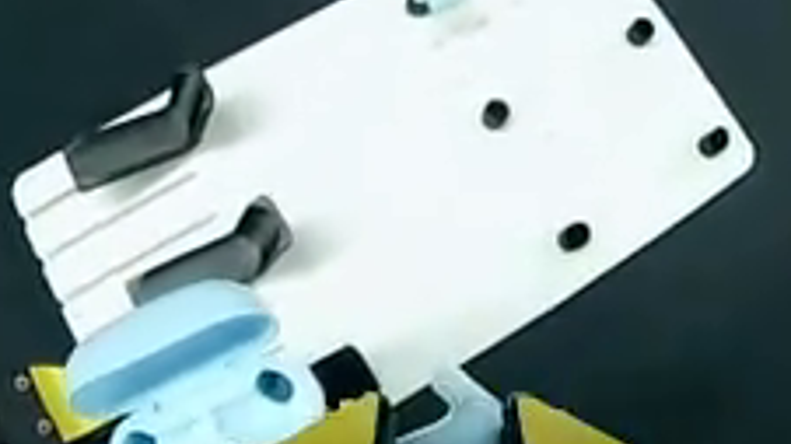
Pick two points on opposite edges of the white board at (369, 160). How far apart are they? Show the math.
Actual size ≈ 16.0 cm
Edge pixels: (292, 24), (478, 353)
Size in the image = sqrt((478 - 292)^2 + (353 - 24)^2) = 378 px
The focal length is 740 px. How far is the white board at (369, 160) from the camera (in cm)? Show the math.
Distance from the camera = focal length * actual size / size in the image = 740 * 16.0 / 378 = 31.3 cm
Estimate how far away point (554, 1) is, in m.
0.33
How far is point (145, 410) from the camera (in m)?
0.14
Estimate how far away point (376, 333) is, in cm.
28.2
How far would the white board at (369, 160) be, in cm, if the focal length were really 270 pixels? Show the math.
Distance from the camera = focal length * actual size / size in the image = 270 * 16.0 / 378 = 11.4 cm
